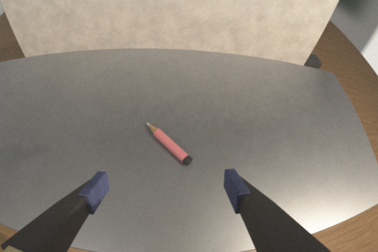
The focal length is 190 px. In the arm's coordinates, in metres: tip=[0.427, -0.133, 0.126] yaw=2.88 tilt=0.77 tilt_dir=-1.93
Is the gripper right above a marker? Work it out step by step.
Marker: pixel (170, 145)
Going straight down, the gripper lands at: (164, 215)
Error right in the image ≈ 0.012 m
Error up in the image ≈ 0.129 m
Image right, in the arm's axes = (cos(yaw), sin(yaw)) = (cos(2.88), sin(2.88)) = (-0.966, 0.259)
Image up, in the arm's axes = (-sin(yaw), cos(yaw)) = (-0.259, -0.966)
Move = error right × image right + error up × image up = 0.012 × (-0.966, 0.259) + 0.129 × (-0.259, -0.966) = (-0.045, -0.122) m
Target = tip + move = (0.427, -0.133) + (-0.045, -0.122) = (0.382, -0.255) m
Length of the move = √((-0.045)² + (-0.122)²) = 0.130 m
Lined up (within 0.02 m)? 0.130 ≥ 0.02, so no
